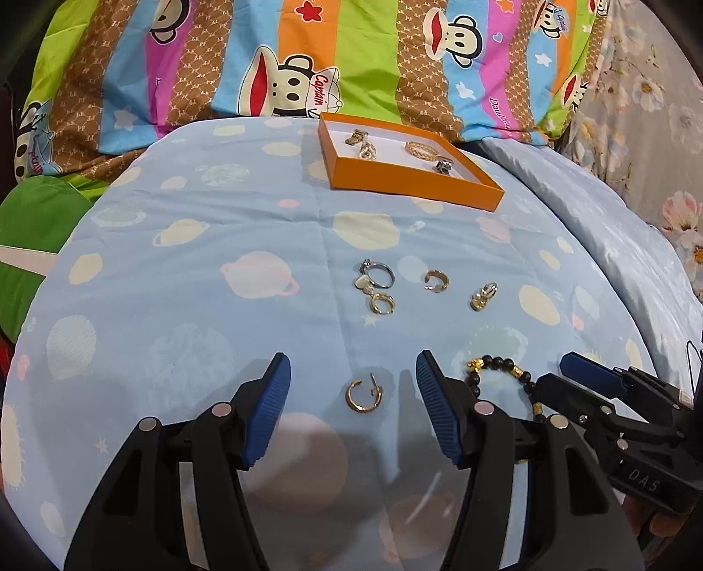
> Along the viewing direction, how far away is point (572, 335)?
Point (572, 335) sits about 179 millimeters away.
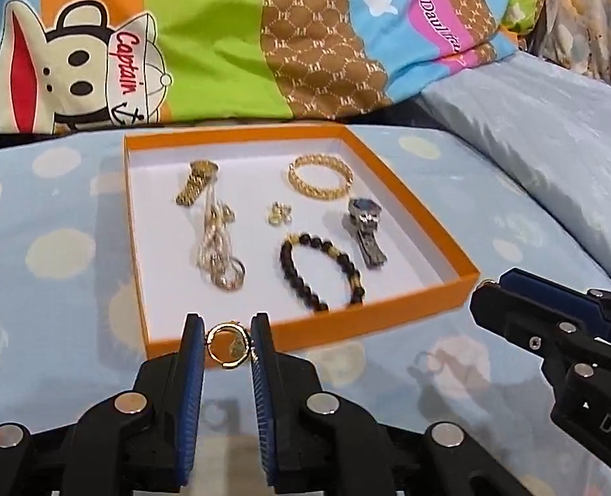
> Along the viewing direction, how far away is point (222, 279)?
Point (222, 279) sits about 246 millimeters away.
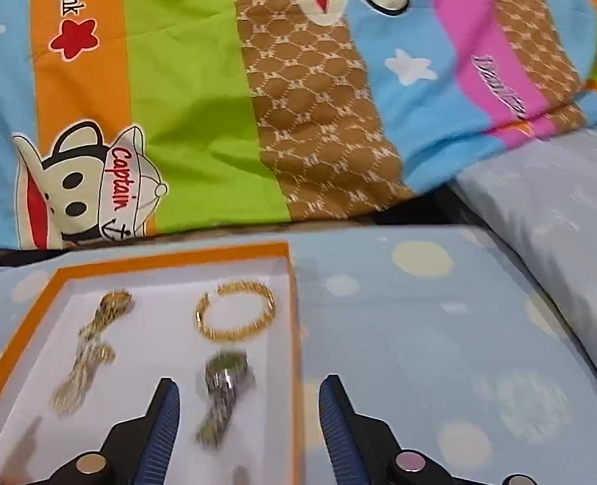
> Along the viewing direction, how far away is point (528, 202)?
Point (528, 202) sits about 307 millimeters away.
